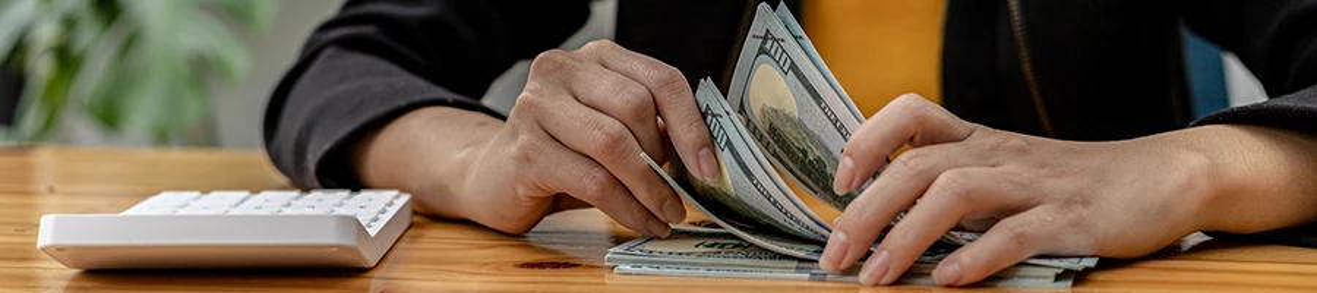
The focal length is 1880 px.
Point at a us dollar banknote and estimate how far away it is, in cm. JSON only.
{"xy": [747, 179], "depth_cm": 66.5}
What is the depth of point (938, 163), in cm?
64.5
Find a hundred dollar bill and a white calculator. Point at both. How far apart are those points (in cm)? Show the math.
Hundred dollar bill: pixel (758, 255), depth ~ 67.7 cm
White calculator: pixel (233, 230), depth ~ 64.2 cm
Gap across the image ~ 18.2 cm
Depth gap = 67.7 - 64.2 = 3.5 cm
Total distance = sqrt(gap across the image**2 + depth gap**2) = sqrt(18.2**2 + 3.5**2) = 18.5 cm
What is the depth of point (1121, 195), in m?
0.661
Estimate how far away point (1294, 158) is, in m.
0.738
